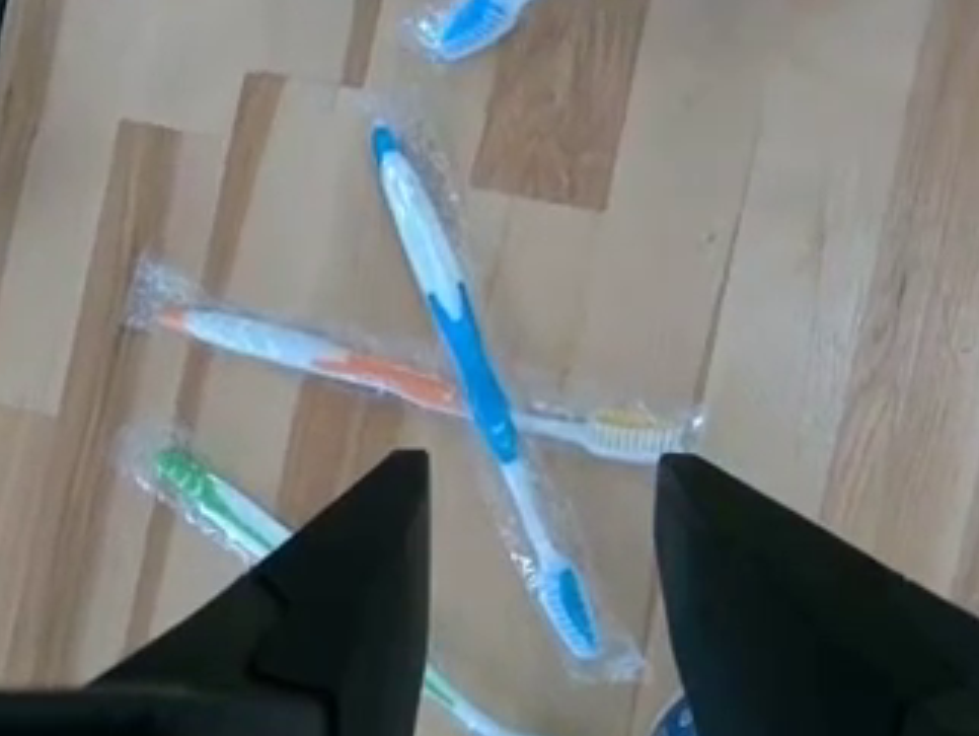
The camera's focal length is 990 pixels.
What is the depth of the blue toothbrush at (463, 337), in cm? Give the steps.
Physical size ~ 19.1 cm
Endpoints: (382, 126), (585, 657)
Size in pixels = sqrt((585 - 382)**2 + (657 - 126)**2) = 568 px
Distance = focal length * physical size / size in pixels = 990 * 19.1 / 568 = 33.3 cm
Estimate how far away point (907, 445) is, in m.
0.31
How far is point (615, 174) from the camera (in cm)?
32.9
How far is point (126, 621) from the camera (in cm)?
35.1
